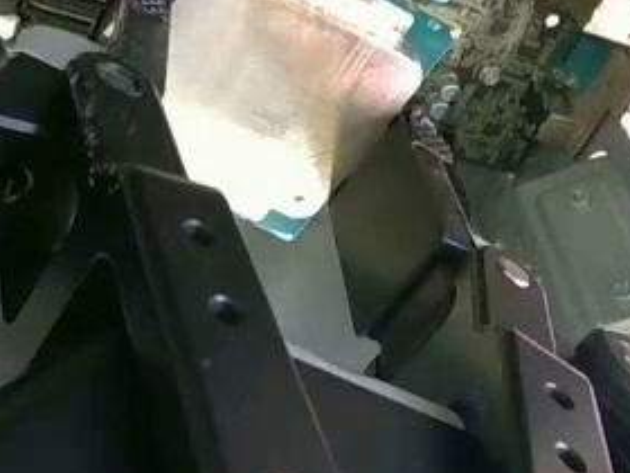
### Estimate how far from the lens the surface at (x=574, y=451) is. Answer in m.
0.091 m.

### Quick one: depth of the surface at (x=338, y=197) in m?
0.158 m.

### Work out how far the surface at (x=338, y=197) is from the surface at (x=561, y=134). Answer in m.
0.217 m.

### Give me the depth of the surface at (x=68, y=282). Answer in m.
0.092 m.

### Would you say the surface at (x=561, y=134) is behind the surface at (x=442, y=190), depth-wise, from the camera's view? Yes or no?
Yes.

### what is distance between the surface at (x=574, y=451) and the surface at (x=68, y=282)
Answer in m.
0.053 m.

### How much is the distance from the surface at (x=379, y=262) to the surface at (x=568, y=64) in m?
0.243 m.

